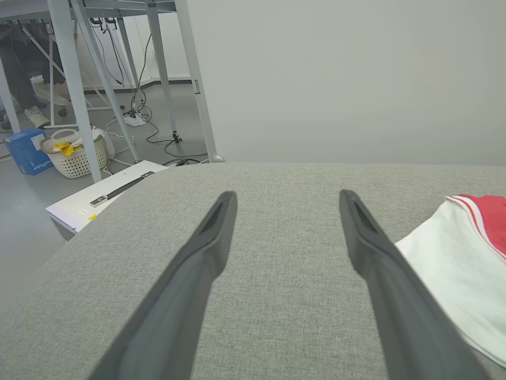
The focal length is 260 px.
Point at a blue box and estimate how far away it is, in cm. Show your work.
Location: (23, 143)
Endpoints: (22, 131), (37, 172)
Span in the image = √((37 - 22)² + (172 - 131)²) = 44 px
True span ≈ 18.5 cm
Distance = focal length × true span / span in the image = 260 × 18.5 / 44 = 109.3 cm
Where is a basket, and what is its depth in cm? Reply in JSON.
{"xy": [70, 164], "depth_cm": 101.4}
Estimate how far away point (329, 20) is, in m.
0.48
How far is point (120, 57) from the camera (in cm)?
188.8
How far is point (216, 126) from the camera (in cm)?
64.4
